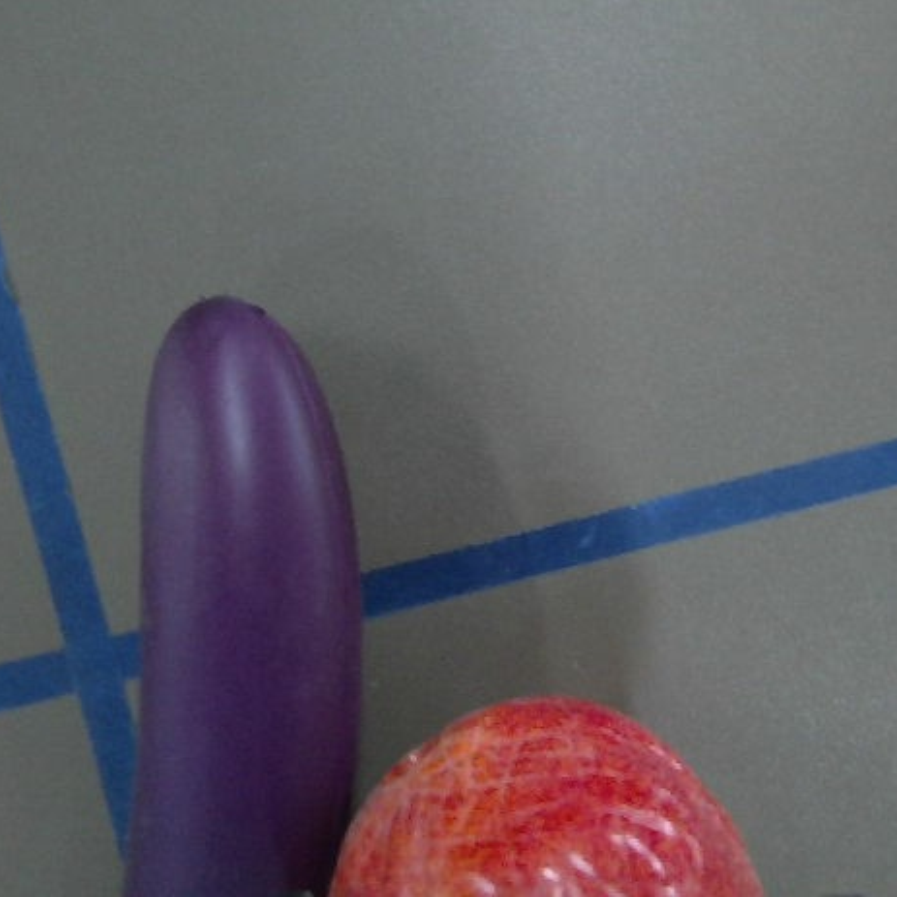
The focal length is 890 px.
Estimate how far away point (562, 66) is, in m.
0.192
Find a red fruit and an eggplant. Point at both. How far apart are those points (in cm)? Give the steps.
Red fruit: at (547, 795), depth: about 13.5 cm
Eggplant: at (248, 566), depth: about 15.8 cm
Gap in the image plane: about 6.0 cm
Depth gap = 15.8 - 13.5 = 2.3 cm
Straight-line distance = sqrt(gap in the image plane^2 + depth gap^2) = sqrt(6.0^2 + 2.3^2) = 6.4 cm
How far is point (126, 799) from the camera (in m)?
0.192
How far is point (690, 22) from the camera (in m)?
0.193
